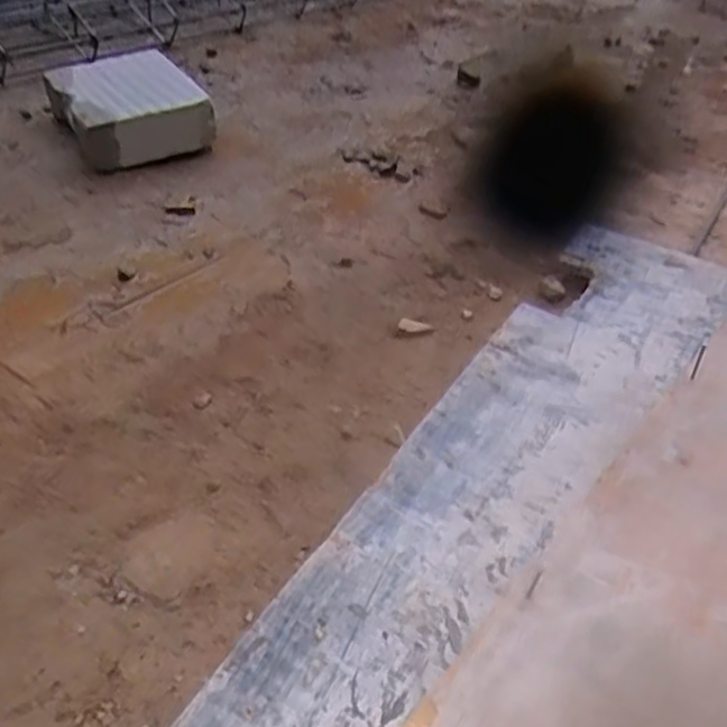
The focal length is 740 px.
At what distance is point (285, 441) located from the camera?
0.705 meters

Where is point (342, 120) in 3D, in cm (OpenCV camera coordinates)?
(-3.8, -44.0, 134.7)

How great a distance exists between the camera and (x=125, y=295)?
0.876 m

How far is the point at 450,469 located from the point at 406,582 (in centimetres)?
11.9

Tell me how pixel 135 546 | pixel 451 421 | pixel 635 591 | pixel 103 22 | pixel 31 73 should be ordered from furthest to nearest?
1. pixel 103 22
2. pixel 31 73
3. pixel 451 421
4. pixel 135 546
5. pixel 635 591

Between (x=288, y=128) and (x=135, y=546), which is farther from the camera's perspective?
(x=288, y=128)

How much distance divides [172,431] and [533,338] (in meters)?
0.381

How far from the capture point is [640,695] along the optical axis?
0.483 m

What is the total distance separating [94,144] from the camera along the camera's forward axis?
1098 millimetres

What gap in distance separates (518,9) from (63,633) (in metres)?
2.076

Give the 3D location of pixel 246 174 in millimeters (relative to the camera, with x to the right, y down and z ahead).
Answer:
(-182, -294, 1155)

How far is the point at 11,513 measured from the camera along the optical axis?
622mm

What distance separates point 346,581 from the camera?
1.822 ft

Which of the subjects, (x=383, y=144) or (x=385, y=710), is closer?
(x=385, y=710)

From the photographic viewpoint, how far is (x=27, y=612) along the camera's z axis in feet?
1.810

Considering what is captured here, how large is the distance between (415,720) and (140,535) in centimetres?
26.9

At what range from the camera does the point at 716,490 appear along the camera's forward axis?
619mm

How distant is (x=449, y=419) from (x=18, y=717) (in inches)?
16.07

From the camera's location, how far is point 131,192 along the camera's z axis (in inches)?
41.87

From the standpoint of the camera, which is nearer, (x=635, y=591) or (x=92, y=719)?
(x=92, y=719)

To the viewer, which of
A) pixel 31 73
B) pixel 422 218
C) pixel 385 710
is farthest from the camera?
pixel 31 73

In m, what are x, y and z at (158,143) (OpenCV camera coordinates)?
(-0.310, -0.334, 1.126)

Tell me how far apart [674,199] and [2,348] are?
979 millimetres
